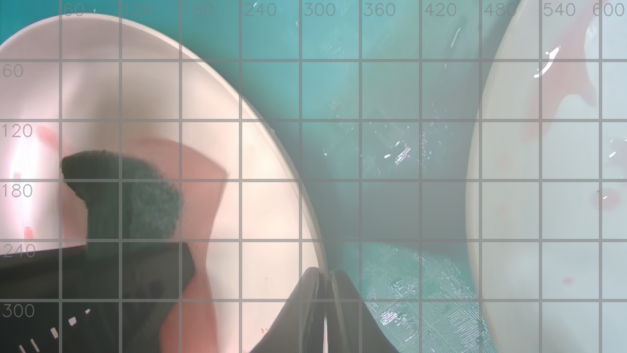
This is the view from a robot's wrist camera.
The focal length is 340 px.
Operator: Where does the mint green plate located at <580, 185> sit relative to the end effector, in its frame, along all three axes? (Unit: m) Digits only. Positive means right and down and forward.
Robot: 0.065, -0.030, 0.004
